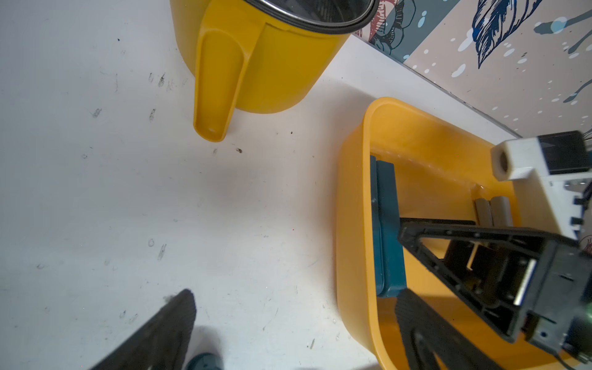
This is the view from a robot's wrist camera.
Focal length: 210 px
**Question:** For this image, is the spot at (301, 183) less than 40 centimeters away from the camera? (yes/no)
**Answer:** Yes.

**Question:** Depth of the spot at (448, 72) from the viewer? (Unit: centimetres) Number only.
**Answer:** 44

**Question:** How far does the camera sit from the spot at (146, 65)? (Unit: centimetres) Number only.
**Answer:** 20

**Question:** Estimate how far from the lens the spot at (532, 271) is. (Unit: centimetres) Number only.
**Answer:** 12

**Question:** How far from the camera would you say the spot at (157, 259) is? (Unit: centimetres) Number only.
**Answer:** 17

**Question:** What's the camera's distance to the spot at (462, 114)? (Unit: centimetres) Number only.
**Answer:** 43

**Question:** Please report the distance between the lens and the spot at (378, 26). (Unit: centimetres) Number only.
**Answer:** 38

